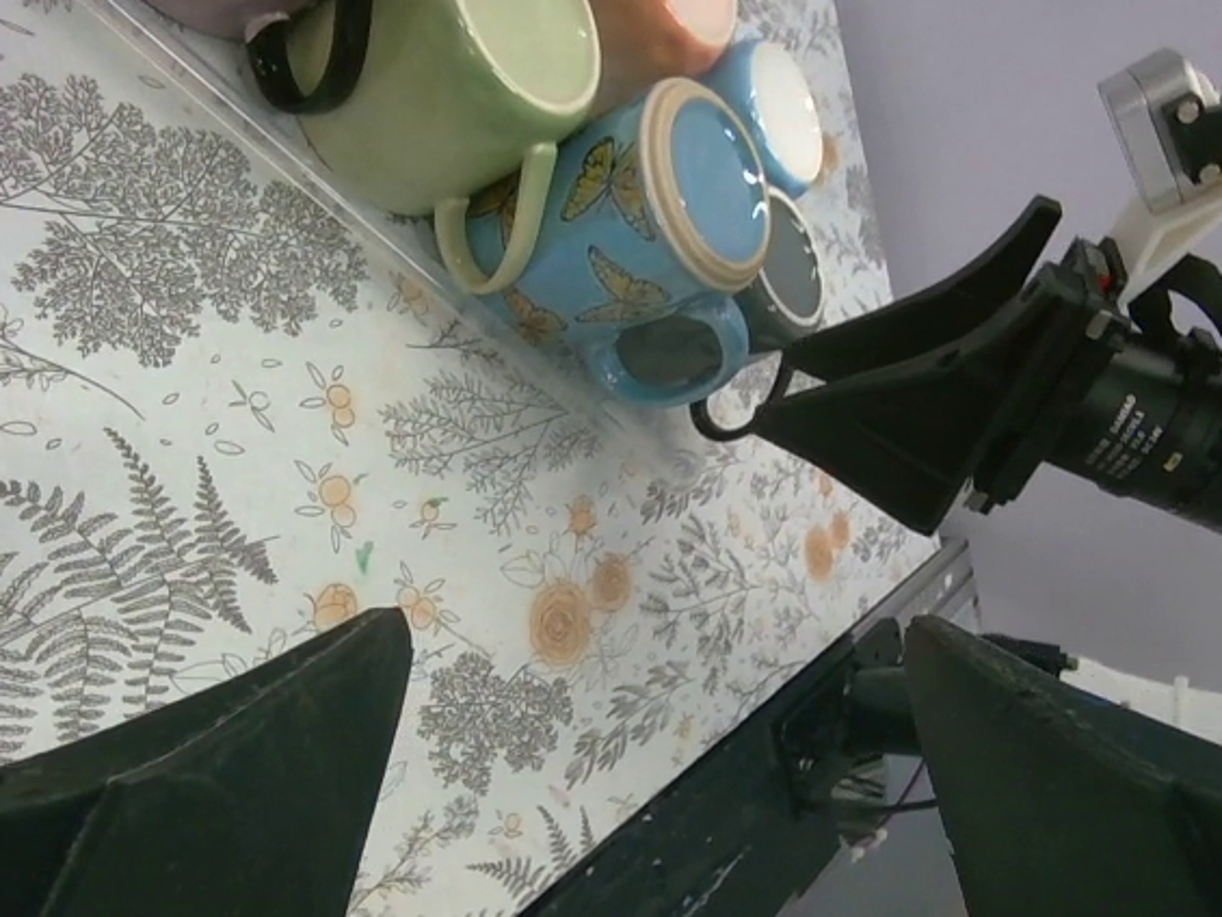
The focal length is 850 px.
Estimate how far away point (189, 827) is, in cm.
8.2
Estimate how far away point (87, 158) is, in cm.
26.2
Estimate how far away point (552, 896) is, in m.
0.387
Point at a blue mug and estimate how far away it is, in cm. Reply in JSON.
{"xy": [762, 85], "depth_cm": 41.6}
